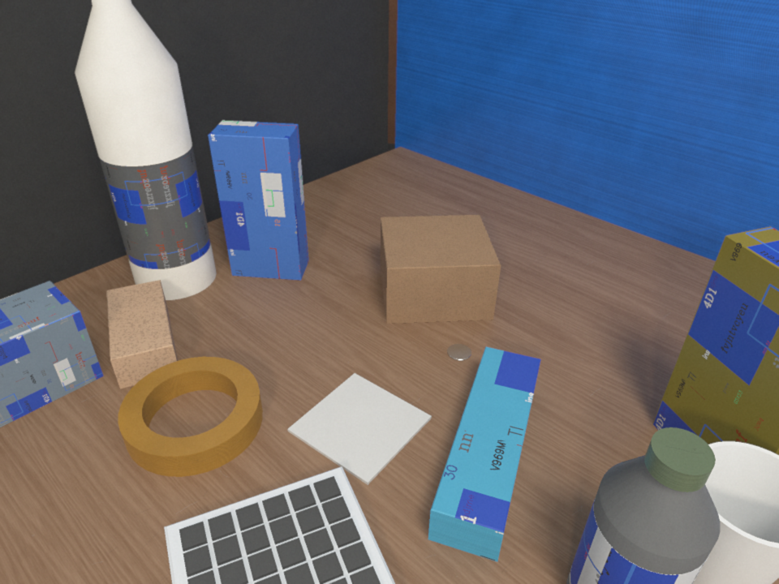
Input: What distance separates the bottle located at column 652, row 517 from the camera?
A: 30.1cm
B: 11.4cm
C: 48.9cm
D: 18.5cm
Output: A
Input: Distance from camera: which is greater, the tile located at column 360, row 427 or the coin located at column 458, row 352?
A: the coin
B: the tile
Output: A
Input: I want to know how far the spot at pixel column 28, row 96 is from the tile located at column 360, row 427.
A: 24.9cm
B: 12.7cm
C: 48.7cm
Output: C
Input: Determine the distance from the bottle located at column 652, row 517 to the coin located at column 458, row 352.
A: 48.4cm
B: 80.9cm
C: 135.2cm
D: 29.0cm
Output: D
Input: Tell me how far into the scene the box located at column 261, row 198 sits, measured from the camera.
A: 227.8cm
B: 119.1cm
C: 62.3cm
D: 32.6cm
Output: C
Input: Does the gap between the lens and the spot at pixel column 694, row 453 exceed 20cm?
A: Yes
B: No
Output: A
Input: please estimate depth for the spot at pixel column 227, row 456
A: 46.6cm
B: 5.7cm
C: 23.2cm
D: 11.5cm
Output: A
